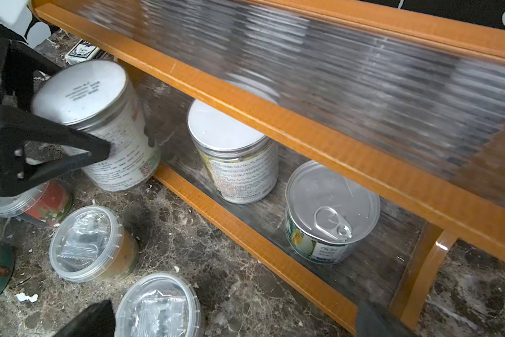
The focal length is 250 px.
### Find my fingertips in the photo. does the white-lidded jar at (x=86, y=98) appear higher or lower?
higher

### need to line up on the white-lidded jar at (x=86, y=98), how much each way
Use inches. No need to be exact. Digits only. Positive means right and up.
[-5, 2]

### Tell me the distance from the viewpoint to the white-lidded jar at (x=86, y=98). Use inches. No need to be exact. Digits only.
8

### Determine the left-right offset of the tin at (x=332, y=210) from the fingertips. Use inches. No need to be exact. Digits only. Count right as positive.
3

